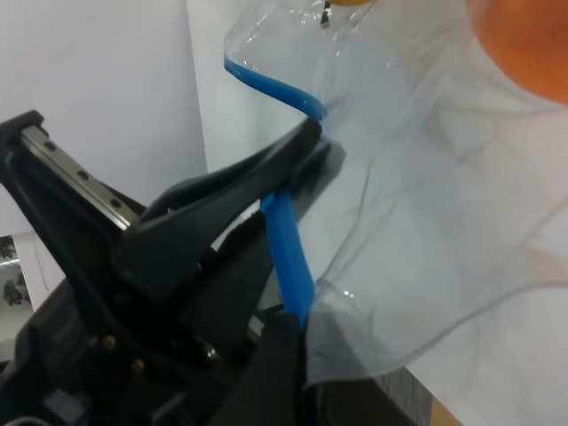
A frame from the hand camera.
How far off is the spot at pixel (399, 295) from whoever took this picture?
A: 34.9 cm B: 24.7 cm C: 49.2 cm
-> A
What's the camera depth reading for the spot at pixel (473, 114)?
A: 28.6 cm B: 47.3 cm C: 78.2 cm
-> A
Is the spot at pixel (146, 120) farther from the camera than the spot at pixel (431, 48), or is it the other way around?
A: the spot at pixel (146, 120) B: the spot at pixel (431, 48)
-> A
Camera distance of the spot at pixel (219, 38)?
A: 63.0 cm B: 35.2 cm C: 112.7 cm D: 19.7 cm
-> A
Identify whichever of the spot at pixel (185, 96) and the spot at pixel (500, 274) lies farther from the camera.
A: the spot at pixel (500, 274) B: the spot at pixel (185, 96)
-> B
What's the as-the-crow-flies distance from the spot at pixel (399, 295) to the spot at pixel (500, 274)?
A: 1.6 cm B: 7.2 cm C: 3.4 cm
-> B
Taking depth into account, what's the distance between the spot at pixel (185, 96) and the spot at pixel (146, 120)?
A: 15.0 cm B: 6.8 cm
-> B
